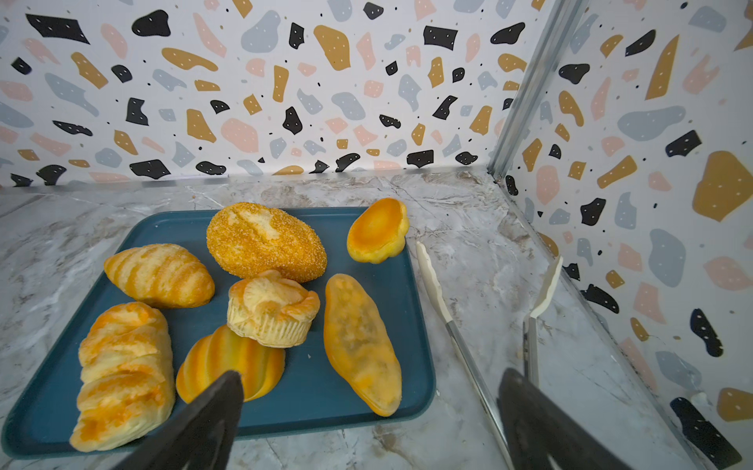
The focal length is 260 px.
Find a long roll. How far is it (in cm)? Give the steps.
Location: (359, 341)
Edges: (328, 358), (387, 335)
Size in the image = sqrt((387 - 328)**2 + (358 - 335)**2) = 63 px
True size ~ 6.0 cm
Distance = focal length * true size / size in the image = 260 * 6.0 / 63 = 24.8 cm
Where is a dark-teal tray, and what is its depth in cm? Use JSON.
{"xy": [309, 390], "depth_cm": 25.9}
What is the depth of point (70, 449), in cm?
22.2
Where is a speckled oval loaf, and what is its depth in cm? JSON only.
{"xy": [264, 242], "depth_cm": 30.5}
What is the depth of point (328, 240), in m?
0.383
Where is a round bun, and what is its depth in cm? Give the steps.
Location: (376, 229)
Edges: (371, 262), (386, 197)
Size in the image = sqrt((386 - 371)**2 + (262 - 197)**2) = 67 px
True size ~ 8.6 cm
Distance = focal length * true size / size in the image = 260 * 8.6 / 67 = 33.4 cm
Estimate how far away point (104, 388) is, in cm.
20.8
